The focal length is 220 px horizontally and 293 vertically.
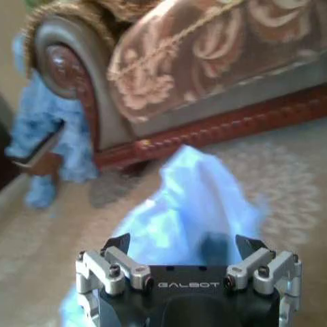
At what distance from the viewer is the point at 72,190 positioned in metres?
1.29

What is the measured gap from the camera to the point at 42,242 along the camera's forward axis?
1.12m

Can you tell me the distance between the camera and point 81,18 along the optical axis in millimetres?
770

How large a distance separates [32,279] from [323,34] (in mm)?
1234

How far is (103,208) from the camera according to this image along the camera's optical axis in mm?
1063

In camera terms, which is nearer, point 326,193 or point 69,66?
point 326,193

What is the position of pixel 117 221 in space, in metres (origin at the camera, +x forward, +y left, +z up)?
(0.966, 0.202, -0.190)

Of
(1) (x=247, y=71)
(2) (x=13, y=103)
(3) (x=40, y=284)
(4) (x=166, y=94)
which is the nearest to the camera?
(1) (x=247, y=71)

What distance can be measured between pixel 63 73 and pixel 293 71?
79.8 cm

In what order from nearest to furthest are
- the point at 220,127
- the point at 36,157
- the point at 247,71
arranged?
the point at 247,71
the point at 220,127
the point at 36,157

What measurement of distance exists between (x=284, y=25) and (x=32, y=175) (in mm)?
1392

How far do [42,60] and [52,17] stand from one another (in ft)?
0.45

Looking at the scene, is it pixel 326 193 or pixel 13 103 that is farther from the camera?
pixel 13 103

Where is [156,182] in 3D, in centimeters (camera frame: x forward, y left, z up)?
(99.8, 2.8, -6.6)

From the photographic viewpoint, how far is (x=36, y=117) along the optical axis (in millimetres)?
1372

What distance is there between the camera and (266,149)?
82.4cm

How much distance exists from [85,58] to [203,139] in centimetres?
48.7

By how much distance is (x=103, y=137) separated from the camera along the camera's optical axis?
0.99 metres

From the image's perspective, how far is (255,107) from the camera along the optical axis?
0.74 metres

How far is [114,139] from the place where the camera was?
979 mm

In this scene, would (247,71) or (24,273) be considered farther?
(24,273)

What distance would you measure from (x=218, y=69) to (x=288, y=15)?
0.19 metres

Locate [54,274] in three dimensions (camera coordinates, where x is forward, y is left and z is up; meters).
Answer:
(0.938, 0.458, -0.353)
